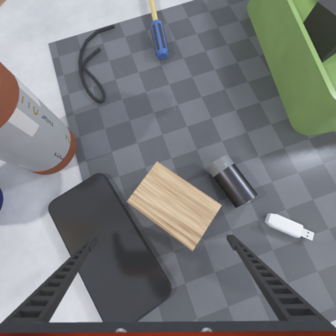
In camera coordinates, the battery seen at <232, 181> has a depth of 20 cm.
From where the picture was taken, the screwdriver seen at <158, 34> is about 26 cm away.
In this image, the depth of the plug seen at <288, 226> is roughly 21 cm.
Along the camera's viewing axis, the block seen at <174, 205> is 17 cm out.
